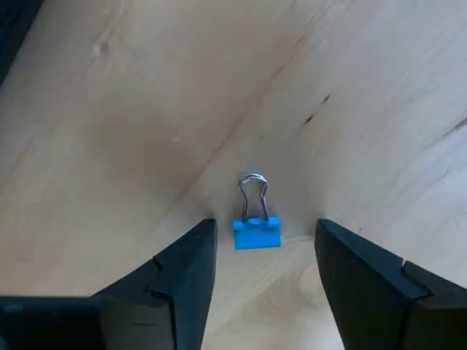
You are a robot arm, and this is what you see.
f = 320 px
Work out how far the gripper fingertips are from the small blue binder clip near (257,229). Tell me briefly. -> From the fingertips, the distance to the small blue binder clip near (257,229) comes to 0.5cm.
